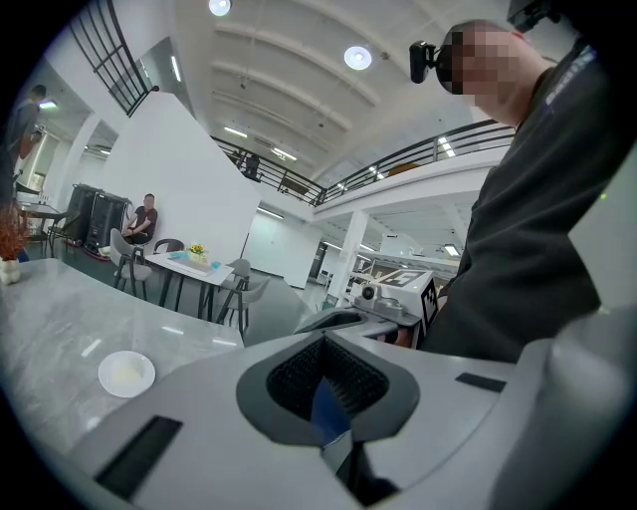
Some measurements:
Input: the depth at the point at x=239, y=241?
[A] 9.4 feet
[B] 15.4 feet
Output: A
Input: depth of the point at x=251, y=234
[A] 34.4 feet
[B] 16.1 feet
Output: B
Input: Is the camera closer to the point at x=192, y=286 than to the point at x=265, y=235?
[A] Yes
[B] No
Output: A
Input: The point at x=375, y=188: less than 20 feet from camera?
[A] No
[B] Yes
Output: B
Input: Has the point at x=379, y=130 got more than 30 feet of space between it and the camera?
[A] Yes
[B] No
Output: B
